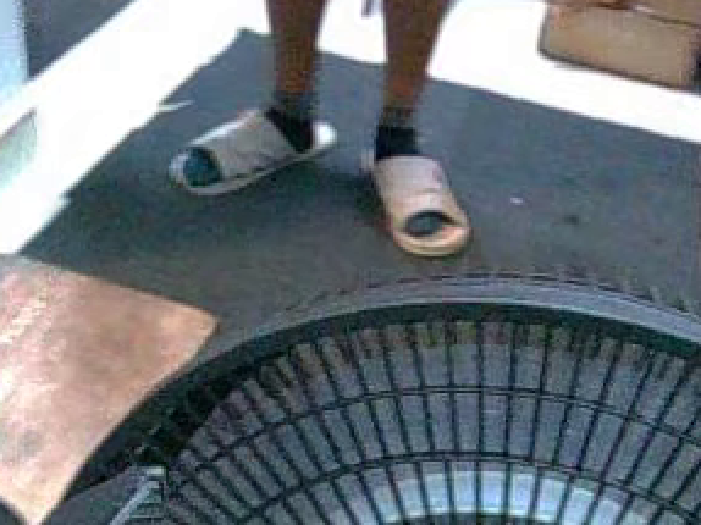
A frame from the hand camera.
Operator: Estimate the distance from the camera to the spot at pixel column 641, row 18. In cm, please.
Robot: 166.1 centimetres
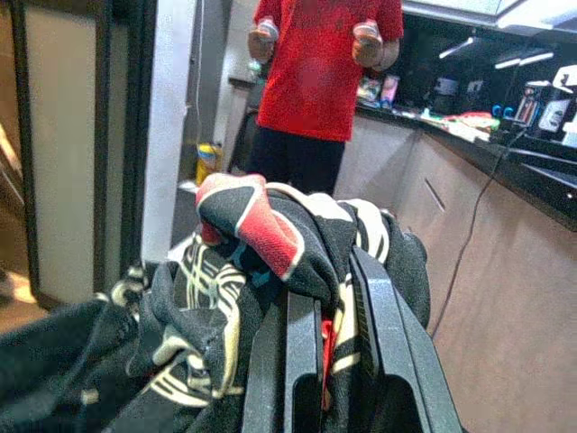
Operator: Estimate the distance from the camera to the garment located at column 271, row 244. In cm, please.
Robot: 8.2 centimetres
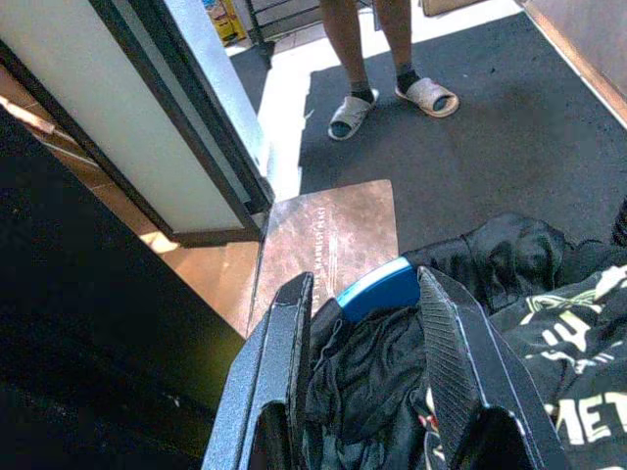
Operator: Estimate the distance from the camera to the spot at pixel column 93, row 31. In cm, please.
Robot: 73.8 centimetres
